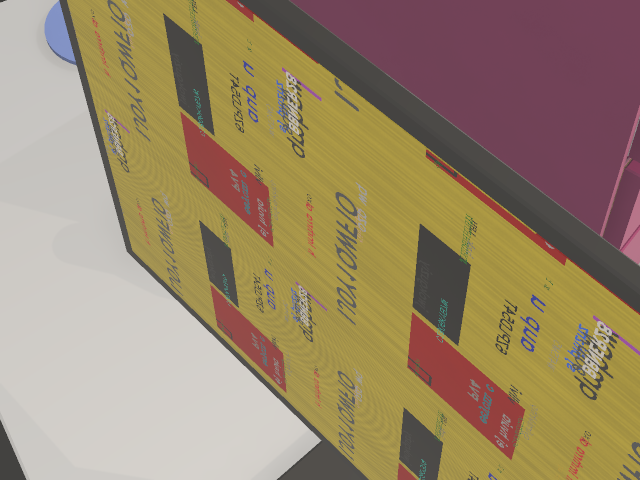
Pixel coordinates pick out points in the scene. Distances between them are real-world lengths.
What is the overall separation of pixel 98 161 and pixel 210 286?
0.272 meters

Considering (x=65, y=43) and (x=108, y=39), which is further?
(x=65, y=43)

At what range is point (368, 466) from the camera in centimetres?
63.6

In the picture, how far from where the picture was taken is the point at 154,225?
0.670 m

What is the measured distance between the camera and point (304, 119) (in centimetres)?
44.7

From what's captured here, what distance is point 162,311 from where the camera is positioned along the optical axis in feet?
2.691

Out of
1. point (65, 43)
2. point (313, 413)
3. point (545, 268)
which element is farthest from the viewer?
point (65, 43)

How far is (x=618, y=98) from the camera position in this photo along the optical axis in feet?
2.060

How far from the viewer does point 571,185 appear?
703mm

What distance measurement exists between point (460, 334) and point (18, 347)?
0.435 metres

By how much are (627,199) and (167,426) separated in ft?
1.046

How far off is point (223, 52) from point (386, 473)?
0.843 ft

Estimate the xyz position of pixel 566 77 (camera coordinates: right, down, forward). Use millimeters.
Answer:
(131, -87, 643)

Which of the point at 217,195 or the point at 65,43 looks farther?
the point at 65,43

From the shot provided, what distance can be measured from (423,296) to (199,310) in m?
0.266

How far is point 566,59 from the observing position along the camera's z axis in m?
0.633

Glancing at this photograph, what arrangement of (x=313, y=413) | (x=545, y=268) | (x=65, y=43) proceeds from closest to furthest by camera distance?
(x=545, y=268) → (x=313, y=413) → (x=65, y=43)

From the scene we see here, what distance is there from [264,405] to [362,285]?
0.980 ft

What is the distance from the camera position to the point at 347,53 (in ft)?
1.325

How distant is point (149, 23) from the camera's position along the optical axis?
1.654ft

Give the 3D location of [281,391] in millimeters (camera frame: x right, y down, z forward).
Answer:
(-22, 85, 674)

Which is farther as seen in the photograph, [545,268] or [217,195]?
[217,195]

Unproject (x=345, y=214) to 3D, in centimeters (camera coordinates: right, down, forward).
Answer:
(1.0, -1.0, 46.9)
